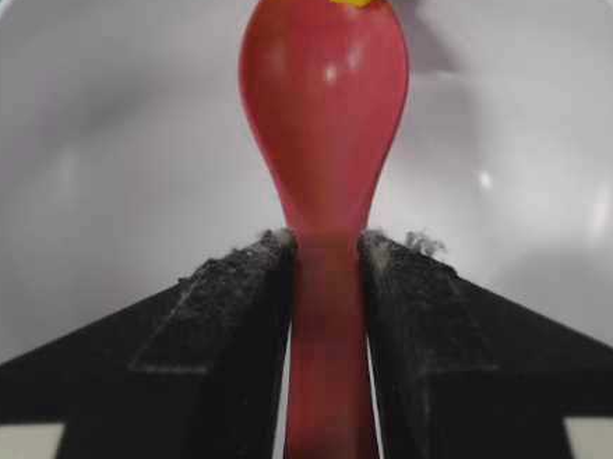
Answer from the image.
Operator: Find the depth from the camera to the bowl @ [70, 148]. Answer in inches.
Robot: approximately 8.5 inches
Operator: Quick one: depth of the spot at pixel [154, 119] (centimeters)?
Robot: approximately 22.9 centimeters
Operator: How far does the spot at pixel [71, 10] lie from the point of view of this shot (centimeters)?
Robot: approximately 19.7 centimeters
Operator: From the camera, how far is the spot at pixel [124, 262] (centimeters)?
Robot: approximately 23.3 centimeters
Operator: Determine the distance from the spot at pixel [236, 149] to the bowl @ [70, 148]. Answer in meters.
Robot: approximately 0.043 meters
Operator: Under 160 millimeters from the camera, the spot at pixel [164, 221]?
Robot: no
